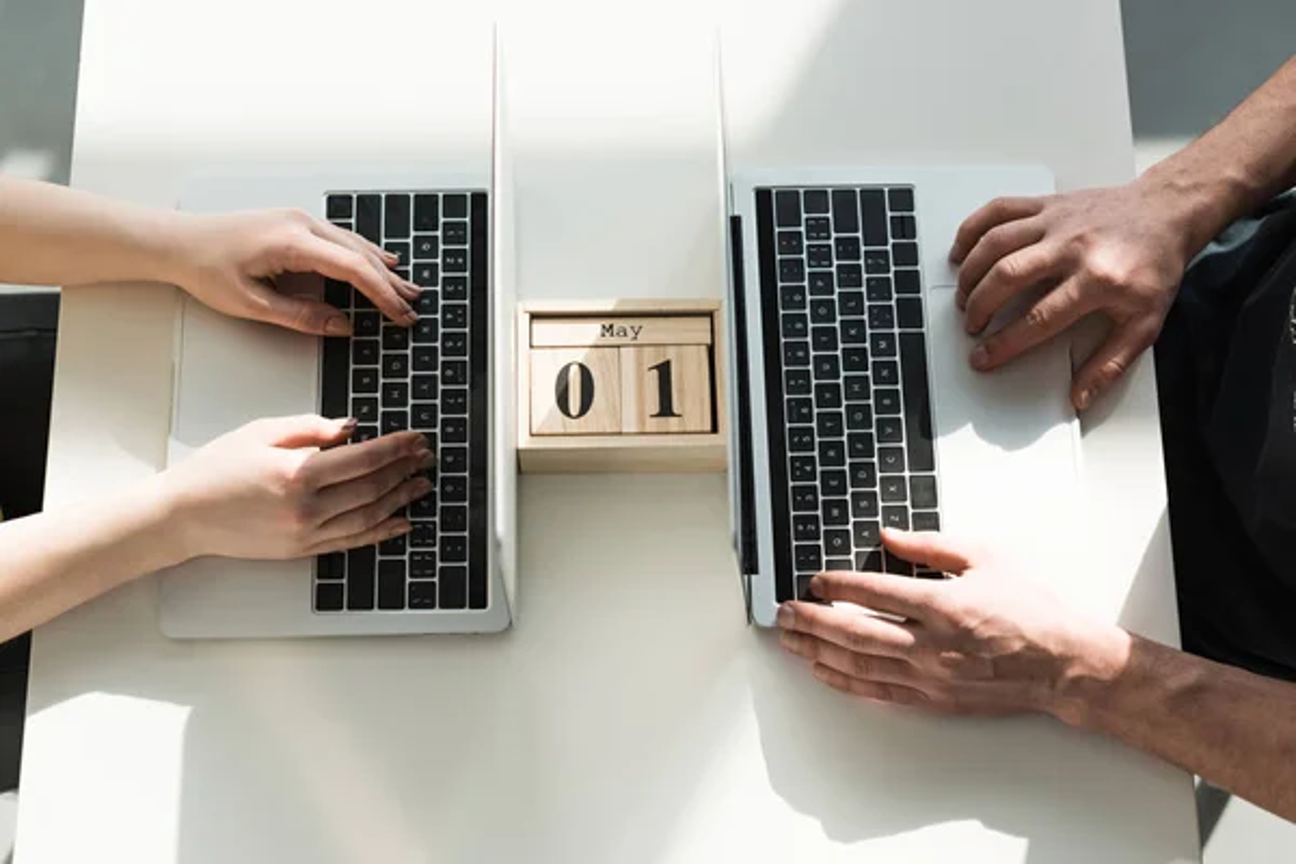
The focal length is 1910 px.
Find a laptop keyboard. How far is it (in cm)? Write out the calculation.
Position in the image: (417, 400)
Endpoints: (413, 608), (422, 193)
Apparent size = sqrt((422 - 413)**2 + (608 - 193)**2) = 415 px
Physical size ~ 26.5 cm
Depth = focal length * physical size / apparent size = 1910 * 26.5 / 415 = 122.0 cm
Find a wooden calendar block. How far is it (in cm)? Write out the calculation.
Position in the image: (666, 389)
Endpoints: (623, 394), (709, 385)
Apparent size = sqrt((709 - 623)**2 + (394 - 385)**2) = 86 px
Physical size ~ 5.6 cm
Depth = focal length * physical size / apparent size = 1910 * 5.6 / 86 = 124.4 cm
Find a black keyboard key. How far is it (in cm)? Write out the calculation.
Position in the image: (916, 402)
Endpoints: (912, 333), (923, 469)
Apparent size = sqrt((923 - 912)**2 + (469 - 333)**2) = 136 px
Physical size ~ 8.7 cm
Depth = focal length * physical size / apparent size = 1910 * 8.7 / 136 = 122.2 cm
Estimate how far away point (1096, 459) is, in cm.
123.5
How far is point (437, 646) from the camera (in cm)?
120.2
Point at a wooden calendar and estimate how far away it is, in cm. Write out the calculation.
Position in the image: (621, 387)
Endpoints: (519, 387), (724, 385)
Apparent size = sqrt((724 - 519)**2 + (387 - 385)**2) = 205 px
Physical size ~ 13.2 cm
Depth = focal length * physical size / apparent size = 1910 * 13.2 / 205 = 123.0 cm
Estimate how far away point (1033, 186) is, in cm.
127.6
